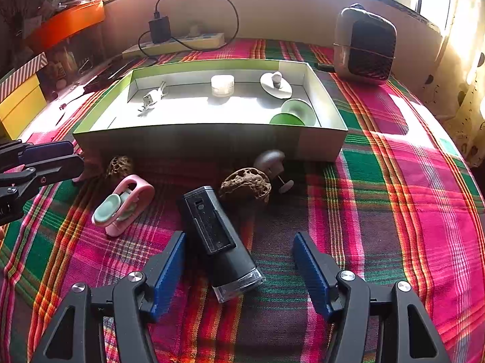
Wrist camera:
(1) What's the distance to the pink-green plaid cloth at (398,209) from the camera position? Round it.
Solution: The camera is 0.13m from the pink-green plaid cloth at (398,209).
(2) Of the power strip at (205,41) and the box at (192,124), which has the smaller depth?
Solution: The box is in front.
